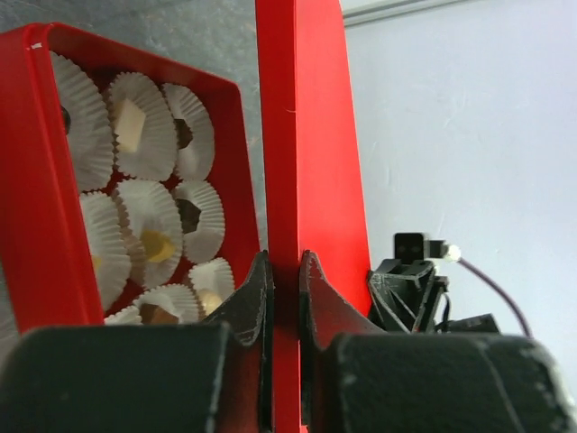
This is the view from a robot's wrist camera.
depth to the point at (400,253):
17.6 inches
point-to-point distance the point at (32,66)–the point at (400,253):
15.8 inches
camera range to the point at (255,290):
4.0 inches
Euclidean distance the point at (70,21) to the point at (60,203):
5.9 inches
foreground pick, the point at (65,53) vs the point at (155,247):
the point at (65,53)
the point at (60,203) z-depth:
6.9 inches
